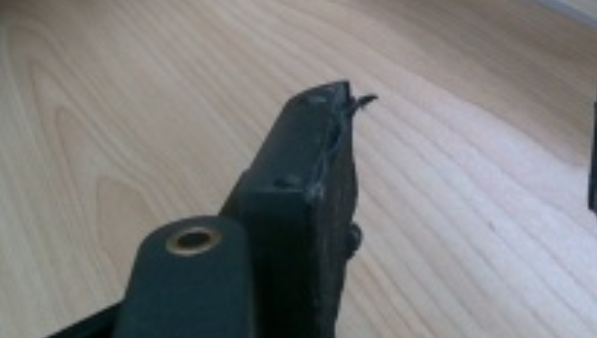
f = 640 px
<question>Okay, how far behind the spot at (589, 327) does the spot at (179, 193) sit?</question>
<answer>9.4 cm</answer>
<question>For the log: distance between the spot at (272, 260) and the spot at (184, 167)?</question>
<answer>19.7 cm</answer>
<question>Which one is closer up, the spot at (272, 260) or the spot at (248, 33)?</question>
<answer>the spot at (272, 260)</answer>
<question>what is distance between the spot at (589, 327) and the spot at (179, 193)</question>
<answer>16.1 cm</answer>
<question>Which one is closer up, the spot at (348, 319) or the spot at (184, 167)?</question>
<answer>the spot at (348, 319)</answer>
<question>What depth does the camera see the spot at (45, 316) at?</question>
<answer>26.3 cm</answer>
